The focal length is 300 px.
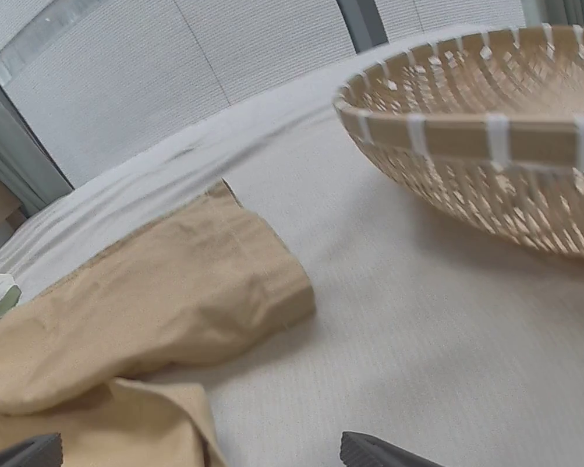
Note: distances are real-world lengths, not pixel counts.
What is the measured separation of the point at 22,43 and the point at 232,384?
1.523 m

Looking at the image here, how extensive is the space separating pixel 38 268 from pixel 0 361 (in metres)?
0.331

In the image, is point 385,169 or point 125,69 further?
point 125,69

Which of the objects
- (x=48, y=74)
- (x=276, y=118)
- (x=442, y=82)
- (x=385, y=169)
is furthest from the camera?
(x=48, y=74)

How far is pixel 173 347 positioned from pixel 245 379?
0.040m

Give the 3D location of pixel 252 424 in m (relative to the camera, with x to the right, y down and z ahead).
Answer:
(-0.014, 0.084, 0.117)

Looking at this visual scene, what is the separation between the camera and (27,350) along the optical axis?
0.179 meters

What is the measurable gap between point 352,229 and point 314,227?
30 mm

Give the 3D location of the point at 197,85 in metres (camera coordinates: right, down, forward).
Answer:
(-0.326, -0.571, 1.071)

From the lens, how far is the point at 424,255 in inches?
6.49

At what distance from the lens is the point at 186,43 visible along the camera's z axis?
1005 millimetres

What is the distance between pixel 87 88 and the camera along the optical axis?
3.229 feet

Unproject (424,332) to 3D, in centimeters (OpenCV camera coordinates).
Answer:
(6.0, 4.1, 12.9)

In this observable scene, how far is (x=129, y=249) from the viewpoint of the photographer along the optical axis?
0.908 feet

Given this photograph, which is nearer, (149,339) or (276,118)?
(149,339)

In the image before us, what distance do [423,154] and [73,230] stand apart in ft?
1.929

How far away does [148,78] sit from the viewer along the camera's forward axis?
102.5 cm

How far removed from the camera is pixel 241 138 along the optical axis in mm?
514

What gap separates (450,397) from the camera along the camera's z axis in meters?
0.103

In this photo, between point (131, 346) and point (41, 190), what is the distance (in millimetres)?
1334

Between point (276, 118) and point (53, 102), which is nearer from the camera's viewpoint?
point (276, 118)

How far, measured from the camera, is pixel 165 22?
0.956 meters

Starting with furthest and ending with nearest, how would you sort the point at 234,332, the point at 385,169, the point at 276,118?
1. the point at 276,118
2. the point at 385,169
3. the point at 234,332
